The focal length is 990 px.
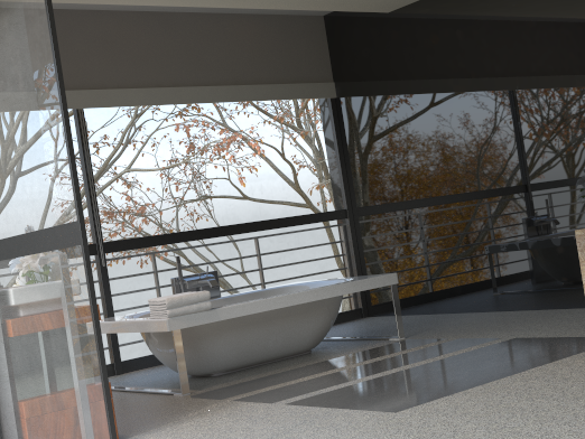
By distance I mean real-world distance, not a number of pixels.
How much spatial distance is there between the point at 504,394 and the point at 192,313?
2483 millimetres

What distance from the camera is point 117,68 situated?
848cm

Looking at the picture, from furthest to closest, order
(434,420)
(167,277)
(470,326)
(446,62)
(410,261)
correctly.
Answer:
1. (167,277)
2. (410,261)
3. (446,62)
4. (470,326)
5. (434,420)

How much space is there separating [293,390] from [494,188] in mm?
3096

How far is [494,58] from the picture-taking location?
8.01m

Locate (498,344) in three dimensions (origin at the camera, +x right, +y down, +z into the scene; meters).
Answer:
(1.34, 0.81, 6.38)

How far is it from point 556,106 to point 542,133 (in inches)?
10.0

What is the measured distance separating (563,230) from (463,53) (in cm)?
177

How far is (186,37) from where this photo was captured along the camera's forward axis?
350 inches

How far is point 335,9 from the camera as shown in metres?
8.59

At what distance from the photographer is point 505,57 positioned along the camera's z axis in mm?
7911

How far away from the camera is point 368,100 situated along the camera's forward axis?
9374 millimetres

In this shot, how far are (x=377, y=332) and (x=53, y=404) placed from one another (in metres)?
5.54

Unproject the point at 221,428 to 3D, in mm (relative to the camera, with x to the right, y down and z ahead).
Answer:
(-352, 1048, 5061)

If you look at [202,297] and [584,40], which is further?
[584,40]

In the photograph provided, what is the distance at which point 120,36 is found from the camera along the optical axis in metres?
8.52

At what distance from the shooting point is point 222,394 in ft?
20.3

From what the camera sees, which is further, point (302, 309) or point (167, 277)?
point (167, 277)

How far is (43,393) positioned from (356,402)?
2339 mm

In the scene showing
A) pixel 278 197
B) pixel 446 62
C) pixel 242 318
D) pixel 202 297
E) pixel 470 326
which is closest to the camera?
pixel 202 297

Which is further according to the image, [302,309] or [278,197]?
[278,197]

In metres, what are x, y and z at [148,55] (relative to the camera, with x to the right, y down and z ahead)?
(-1.22, -1.41, 8.65)

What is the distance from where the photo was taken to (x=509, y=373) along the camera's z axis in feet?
17.1
